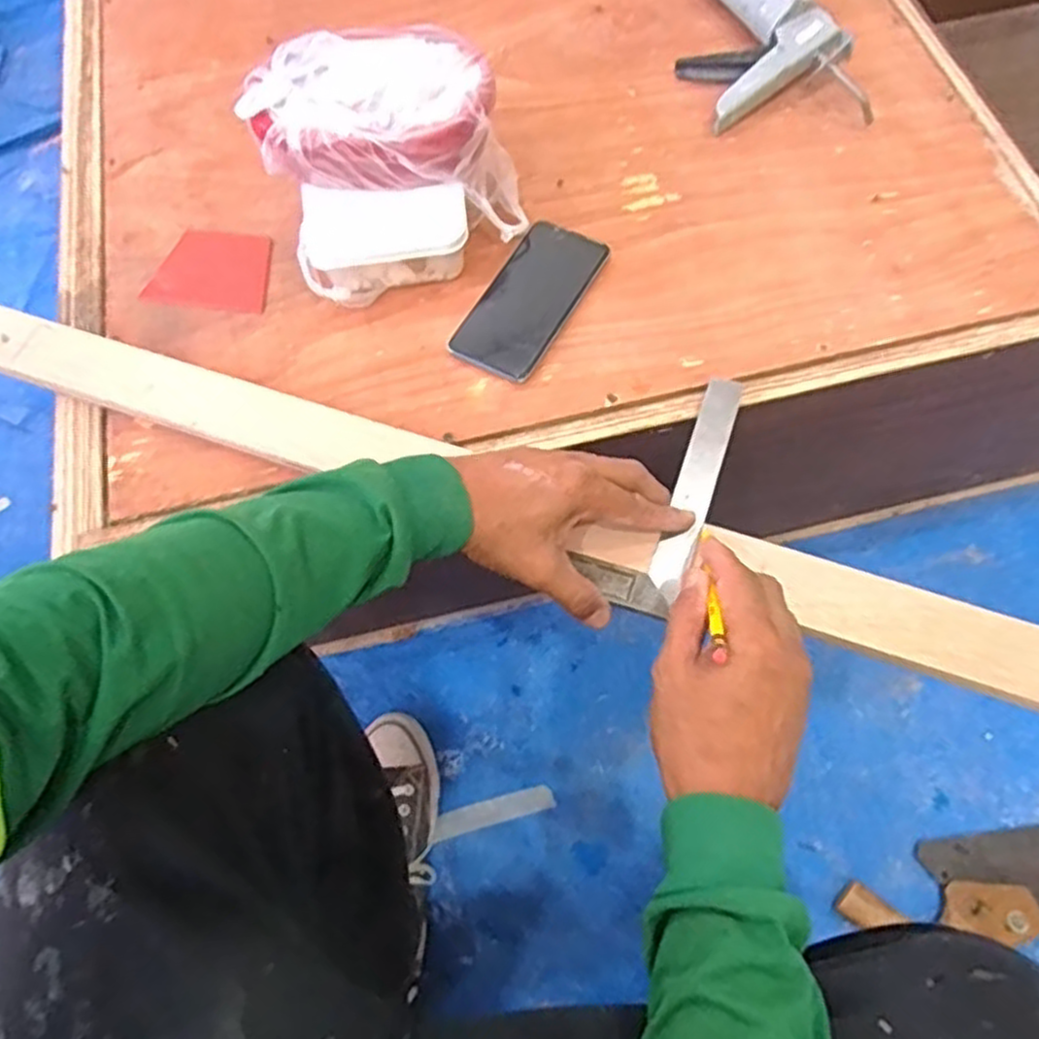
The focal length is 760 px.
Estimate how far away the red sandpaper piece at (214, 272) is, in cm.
67.0
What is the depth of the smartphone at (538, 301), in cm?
63.9
